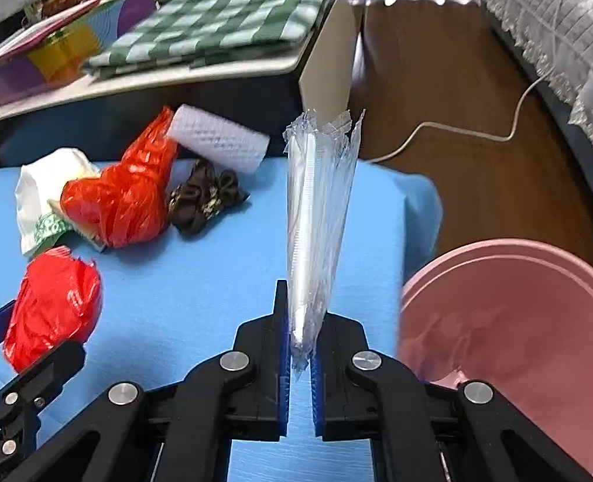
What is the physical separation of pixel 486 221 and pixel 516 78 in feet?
2.223

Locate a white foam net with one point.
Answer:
(220, 137)

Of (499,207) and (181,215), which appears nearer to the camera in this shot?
(181,215)

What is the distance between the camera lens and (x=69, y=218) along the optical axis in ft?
0.937

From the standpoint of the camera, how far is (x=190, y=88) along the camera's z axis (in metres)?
0.305

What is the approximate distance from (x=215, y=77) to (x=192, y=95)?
33 millimetres

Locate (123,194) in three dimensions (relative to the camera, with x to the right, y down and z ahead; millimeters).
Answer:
(-138, -35, 261)

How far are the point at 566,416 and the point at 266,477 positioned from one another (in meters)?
0.308

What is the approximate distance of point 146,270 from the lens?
291 millimetres

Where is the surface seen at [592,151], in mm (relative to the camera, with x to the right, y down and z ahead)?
(604, -162, 532)

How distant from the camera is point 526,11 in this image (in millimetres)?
732

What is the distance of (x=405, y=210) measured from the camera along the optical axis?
298mm

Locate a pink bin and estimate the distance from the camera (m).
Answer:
(527, 348), 0.344 m

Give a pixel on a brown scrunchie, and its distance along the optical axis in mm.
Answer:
(205, 195), 294 mm

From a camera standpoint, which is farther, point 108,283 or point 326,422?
point 108,283

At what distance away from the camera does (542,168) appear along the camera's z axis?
68.5 centimetres

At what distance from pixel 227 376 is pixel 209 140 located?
9.86 inches

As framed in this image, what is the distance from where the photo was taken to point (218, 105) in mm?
316

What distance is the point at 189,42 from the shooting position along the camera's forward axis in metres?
0.295

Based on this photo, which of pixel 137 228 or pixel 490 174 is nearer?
pixel 137 228
